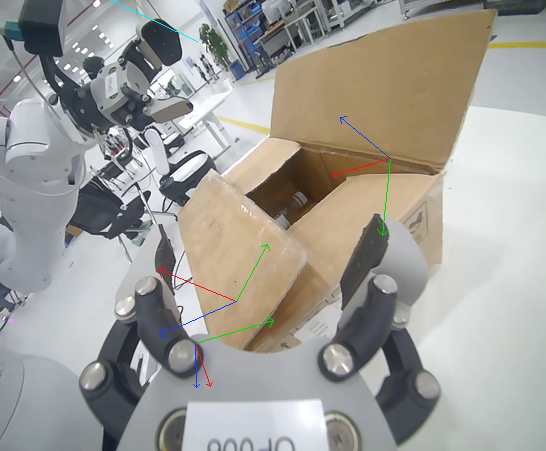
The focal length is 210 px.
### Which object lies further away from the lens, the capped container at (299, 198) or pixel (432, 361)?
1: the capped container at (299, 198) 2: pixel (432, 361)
1

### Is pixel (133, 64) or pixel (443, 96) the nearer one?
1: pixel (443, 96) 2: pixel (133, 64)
1

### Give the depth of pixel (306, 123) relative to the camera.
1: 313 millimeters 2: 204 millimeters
1

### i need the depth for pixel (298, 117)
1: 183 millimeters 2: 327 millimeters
2

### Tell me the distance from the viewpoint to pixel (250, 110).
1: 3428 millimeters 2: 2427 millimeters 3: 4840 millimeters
1

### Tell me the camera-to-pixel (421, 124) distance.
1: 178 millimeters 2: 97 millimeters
1

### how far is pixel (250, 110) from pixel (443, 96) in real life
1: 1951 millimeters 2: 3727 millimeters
2

